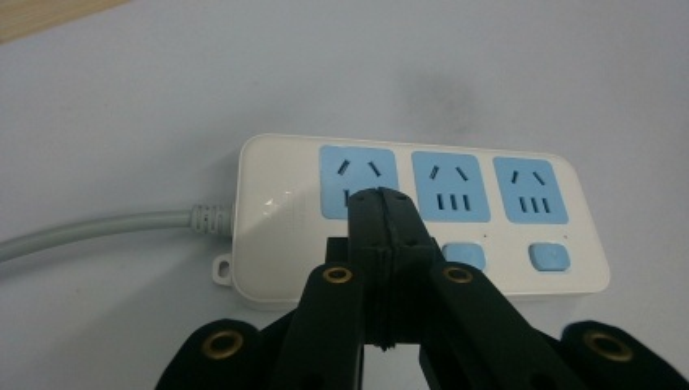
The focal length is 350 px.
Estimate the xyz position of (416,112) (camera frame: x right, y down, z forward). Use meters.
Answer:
(0.044, -0.050, 0.213)

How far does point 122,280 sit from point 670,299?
0.921ft

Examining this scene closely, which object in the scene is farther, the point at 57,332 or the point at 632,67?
the point at 632,67

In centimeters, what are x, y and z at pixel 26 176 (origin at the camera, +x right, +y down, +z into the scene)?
(-14.0, -0.8, 15.4)

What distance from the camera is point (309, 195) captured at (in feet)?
0.472

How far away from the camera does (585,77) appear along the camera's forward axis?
260 mm

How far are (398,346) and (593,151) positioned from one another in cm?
18.6

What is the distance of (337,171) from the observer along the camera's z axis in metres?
0.151

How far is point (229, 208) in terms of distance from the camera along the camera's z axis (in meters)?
0.145

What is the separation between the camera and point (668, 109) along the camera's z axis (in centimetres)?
26.4

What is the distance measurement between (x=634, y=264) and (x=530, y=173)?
95 mm

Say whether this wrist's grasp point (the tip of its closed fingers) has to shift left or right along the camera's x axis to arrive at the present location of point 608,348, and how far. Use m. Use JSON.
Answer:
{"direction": "right", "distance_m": 0.034}

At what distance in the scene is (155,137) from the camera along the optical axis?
17.3cm

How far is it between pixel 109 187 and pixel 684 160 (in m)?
0.356

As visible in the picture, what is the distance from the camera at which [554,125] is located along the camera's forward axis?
0.765 feet

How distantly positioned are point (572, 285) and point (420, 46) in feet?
0.557

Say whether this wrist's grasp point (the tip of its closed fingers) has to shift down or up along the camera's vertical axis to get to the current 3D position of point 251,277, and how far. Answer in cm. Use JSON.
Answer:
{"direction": "down", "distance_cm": 2.2}

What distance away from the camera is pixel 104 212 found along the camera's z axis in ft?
0.507

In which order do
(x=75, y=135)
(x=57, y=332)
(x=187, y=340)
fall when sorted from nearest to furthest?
(x=187, y=340) → (x=57, y=332) → (x=75, y=135)

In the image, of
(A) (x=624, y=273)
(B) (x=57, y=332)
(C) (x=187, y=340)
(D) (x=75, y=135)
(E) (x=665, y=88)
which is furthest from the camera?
(E) (x=665, y=88)

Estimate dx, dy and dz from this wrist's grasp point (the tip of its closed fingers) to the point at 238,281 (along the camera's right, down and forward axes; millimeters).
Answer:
(-48, 24, 13)

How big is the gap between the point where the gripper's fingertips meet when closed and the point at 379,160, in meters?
0.049

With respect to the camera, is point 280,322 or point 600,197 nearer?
point 280,322

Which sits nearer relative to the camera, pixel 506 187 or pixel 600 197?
pixel 506 187

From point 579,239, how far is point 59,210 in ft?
0.767

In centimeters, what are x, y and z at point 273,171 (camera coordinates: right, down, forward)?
(-2.9, -1.0, 14.5)

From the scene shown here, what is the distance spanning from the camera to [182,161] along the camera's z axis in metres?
0.171
